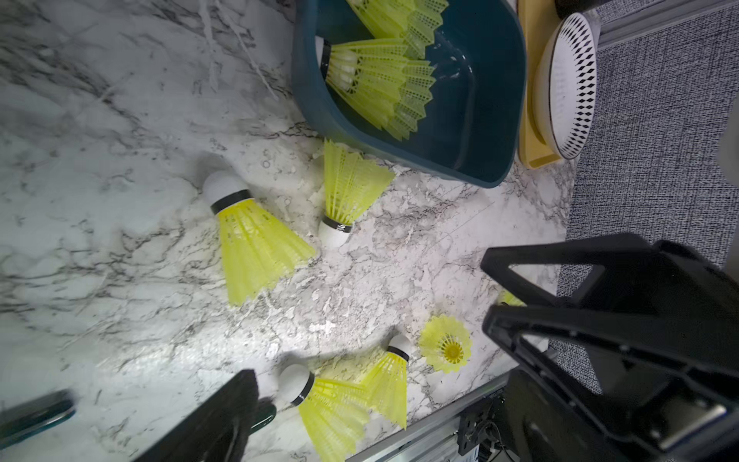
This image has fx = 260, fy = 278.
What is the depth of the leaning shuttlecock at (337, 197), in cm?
20.7
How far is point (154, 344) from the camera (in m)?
0.169
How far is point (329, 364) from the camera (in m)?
0.253
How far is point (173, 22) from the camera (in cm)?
15.4
